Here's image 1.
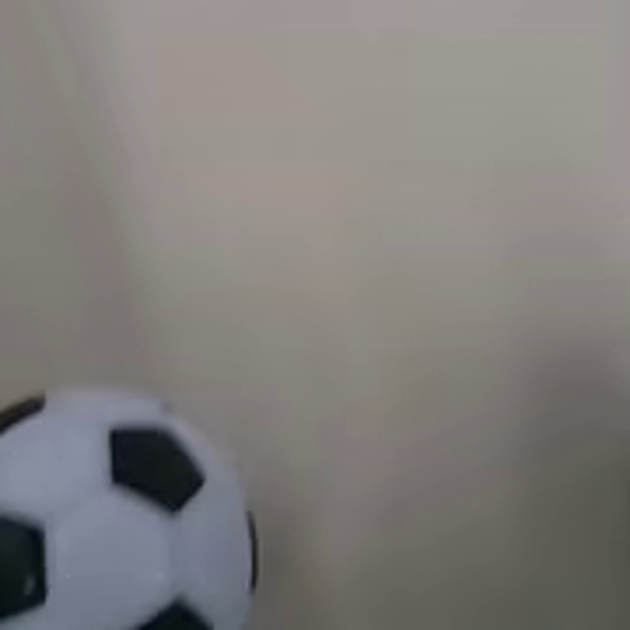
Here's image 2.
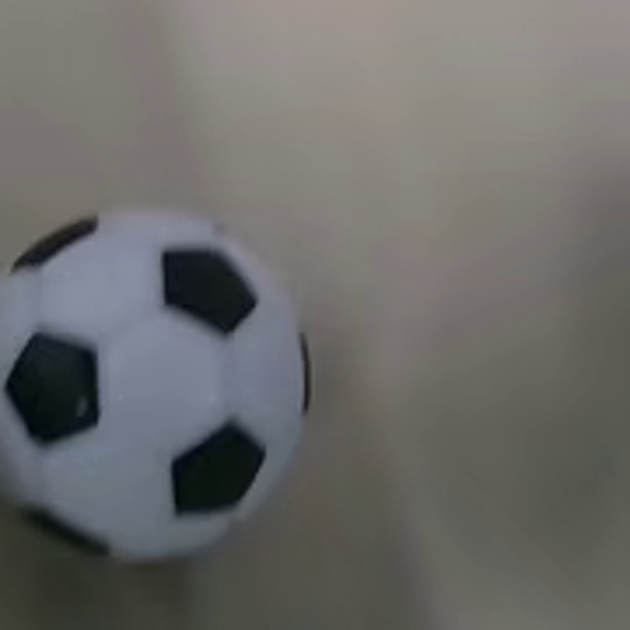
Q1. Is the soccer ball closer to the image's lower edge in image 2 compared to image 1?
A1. No.

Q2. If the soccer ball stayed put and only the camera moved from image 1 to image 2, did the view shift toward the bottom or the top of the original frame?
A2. The bottom.

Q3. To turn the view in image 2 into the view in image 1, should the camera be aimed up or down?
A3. Up.

